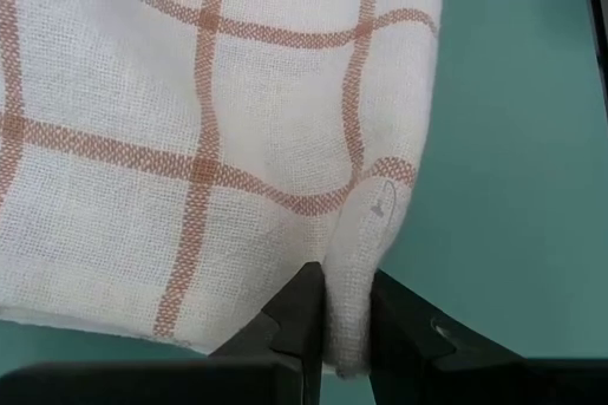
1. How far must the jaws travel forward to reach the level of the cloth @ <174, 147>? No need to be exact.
2 cm
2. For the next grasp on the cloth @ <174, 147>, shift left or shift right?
left
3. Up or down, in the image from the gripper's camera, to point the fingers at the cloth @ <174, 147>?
up
